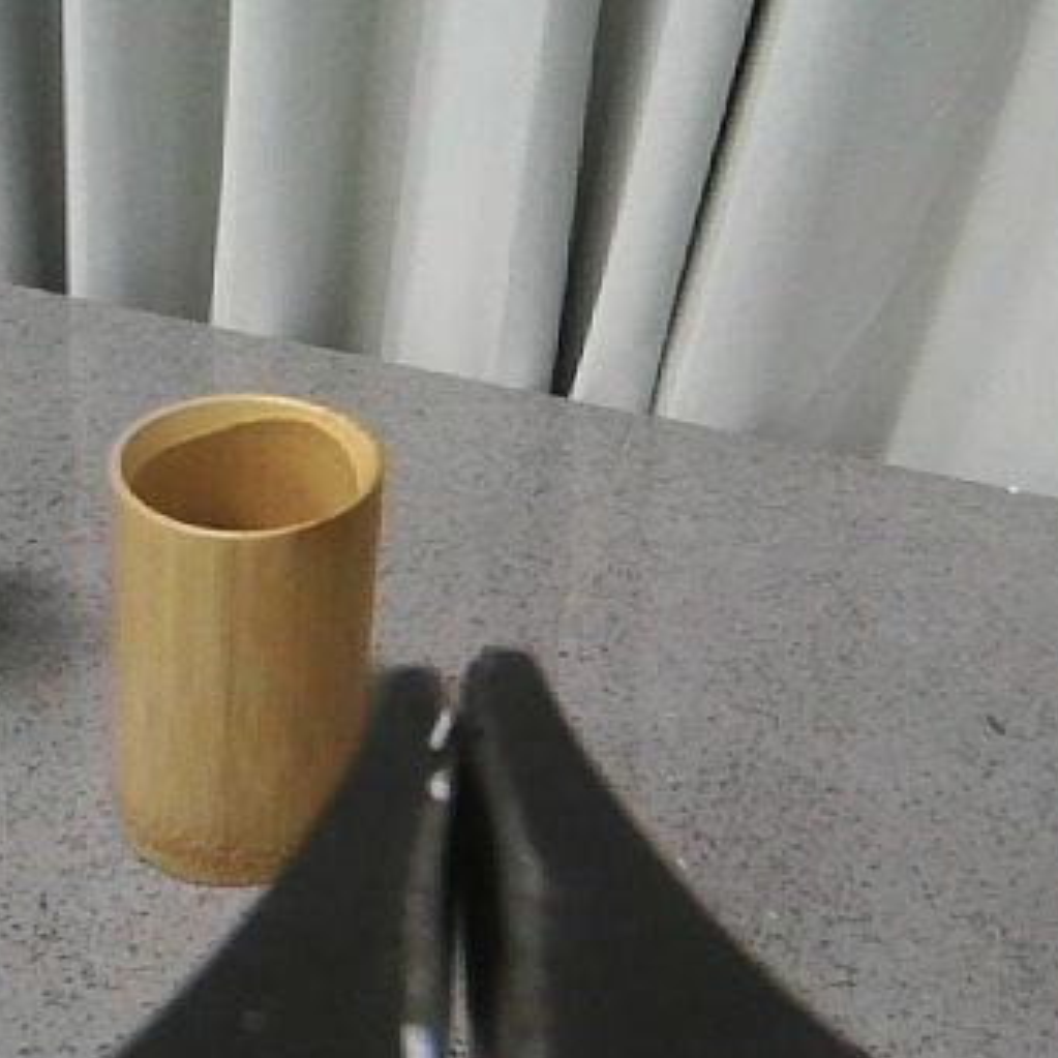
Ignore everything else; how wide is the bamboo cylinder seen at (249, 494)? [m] Maybe 0.075 meters.
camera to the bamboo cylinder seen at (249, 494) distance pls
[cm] Somewhere near 49.1 centimeters.
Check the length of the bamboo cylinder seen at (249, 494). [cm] I'd put the bamboo cylinder seen at (249, 494) at 14.9 centimeters.
